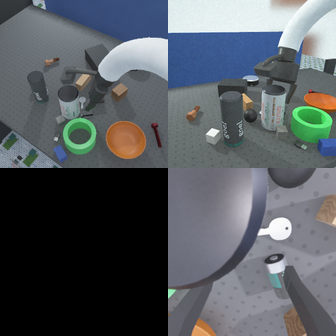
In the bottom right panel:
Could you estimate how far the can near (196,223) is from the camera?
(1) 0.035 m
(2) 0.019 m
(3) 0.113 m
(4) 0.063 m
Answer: 1
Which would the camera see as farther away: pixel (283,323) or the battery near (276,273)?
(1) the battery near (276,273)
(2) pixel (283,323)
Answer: 2
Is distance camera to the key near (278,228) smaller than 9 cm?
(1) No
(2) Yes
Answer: 1
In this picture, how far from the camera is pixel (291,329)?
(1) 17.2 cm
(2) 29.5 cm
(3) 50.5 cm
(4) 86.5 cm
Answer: 1
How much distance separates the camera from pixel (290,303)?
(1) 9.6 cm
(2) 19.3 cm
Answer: 2
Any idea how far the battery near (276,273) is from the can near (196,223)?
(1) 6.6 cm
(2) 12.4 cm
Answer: 2
